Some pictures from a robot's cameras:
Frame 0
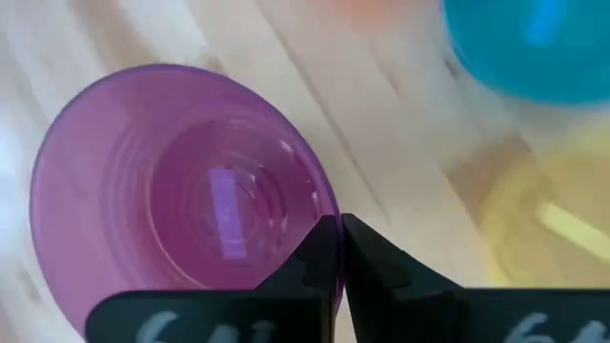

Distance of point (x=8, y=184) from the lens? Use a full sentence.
In camera coordinates, point (x=8, y=184) has a depth of 10 in.
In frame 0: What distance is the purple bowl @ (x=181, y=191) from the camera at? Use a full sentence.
The scene depth at the purple bowl @ (x=181, y=191) is 5 in.
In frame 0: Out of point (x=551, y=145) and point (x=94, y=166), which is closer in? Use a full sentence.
Looking at point (x=551, y=145) and point (x=94, y=166), the camera sits closer to point (x=94, y=166).
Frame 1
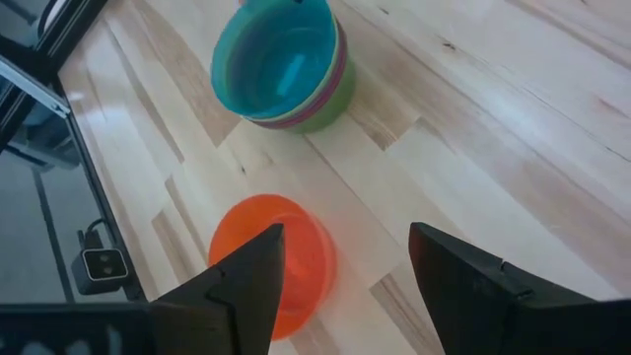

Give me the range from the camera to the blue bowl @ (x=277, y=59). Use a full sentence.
In this image, the depth of the blue bowl @ (x=277, y=59) is roughly 13 in.
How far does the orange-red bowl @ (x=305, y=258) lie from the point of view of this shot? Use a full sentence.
From the lens, the orange-red bowl @ (x=305, y=258) is about 12 in away.
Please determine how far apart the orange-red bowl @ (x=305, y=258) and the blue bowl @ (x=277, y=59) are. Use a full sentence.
In the real scene, the orange-red bowl @ (x=305, y=258) and the blue bowl @ (x=277, y=59) are separated by 8 in, point to point.
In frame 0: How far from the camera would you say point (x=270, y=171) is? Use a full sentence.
As far as I can tell, point (x=270, y=171) is 5 in from the camera.
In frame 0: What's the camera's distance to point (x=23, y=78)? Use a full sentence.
From the lens, point (x=23, y=78) is about 10 in away.
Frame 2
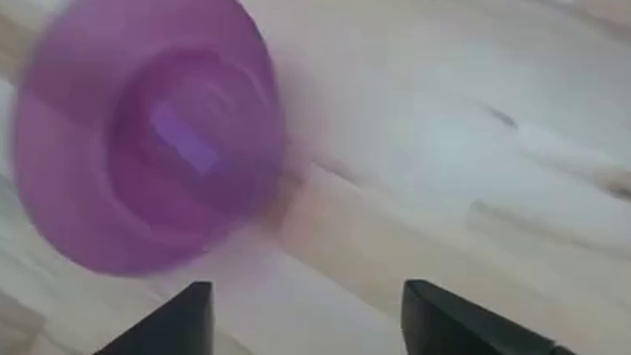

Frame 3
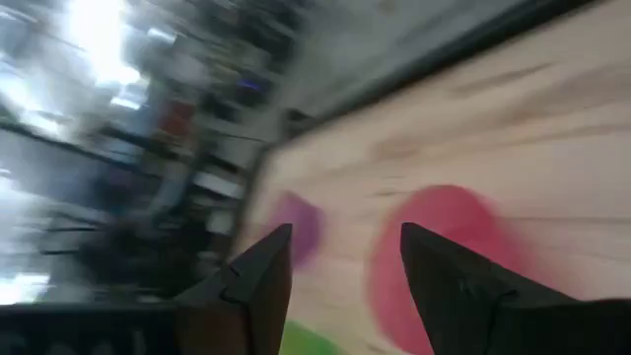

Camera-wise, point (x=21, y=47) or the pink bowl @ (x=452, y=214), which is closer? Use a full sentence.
Of the two, point (x=21, y=47) and the pink bowl @ (x=452, y=214), the one nearest the camera is the pink bowl @ (x=452, y=214).
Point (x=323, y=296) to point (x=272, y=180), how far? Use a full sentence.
The direct distance between point (x=323, y=296) and point (x=272, y=180) works out to 13 in.
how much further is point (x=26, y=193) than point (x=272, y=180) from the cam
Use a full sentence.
The camera's distance to point (x=26, y=193) is greater than its distance to point (x=272, y=180) by 59 in.
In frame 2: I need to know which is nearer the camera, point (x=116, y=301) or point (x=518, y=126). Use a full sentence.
Between point (x=116, y=301) and point (x=518, y=126), the one more in the foreground is point (x=518, y=126).
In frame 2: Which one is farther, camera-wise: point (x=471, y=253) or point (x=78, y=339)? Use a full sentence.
Of point (x=471, y=253) and point (x=78, y=339), the camera is farther from point (x=78, y=339).
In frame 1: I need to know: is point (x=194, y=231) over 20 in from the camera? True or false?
false
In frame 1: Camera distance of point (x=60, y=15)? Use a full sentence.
As far as I can tell, point (x=60, y=15) is 22 in from the camera.
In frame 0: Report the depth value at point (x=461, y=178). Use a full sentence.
The image puts point (x=461, y=178) at a depth of 7 in.
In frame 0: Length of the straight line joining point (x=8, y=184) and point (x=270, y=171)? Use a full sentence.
The segment joining point (x=8, y=184) and point (x=270, y=171) has a length of 11 in.
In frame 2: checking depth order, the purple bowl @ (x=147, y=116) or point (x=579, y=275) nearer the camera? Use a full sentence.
Of the purple bowl @ (x=147, y=116) and point (x=579, y=275), the shallower in depth is point (x=579, y=275).
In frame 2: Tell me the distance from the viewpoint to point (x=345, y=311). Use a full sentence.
Point (x=345, y=311) has a depth from the camera of 9 in.
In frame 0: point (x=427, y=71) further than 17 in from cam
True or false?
false
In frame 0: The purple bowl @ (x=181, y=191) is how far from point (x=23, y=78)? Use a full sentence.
Point (x=23, y=78) and the purple bowl @ (x=181, y=191) sit about 9 in from each other.
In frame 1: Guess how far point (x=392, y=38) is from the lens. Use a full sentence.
Looking through the camera, point (x=392, y=38) is about 12 in away.
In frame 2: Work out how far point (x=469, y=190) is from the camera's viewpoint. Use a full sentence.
The camera sees point (x=469, y=190) at a depth of 8 in.
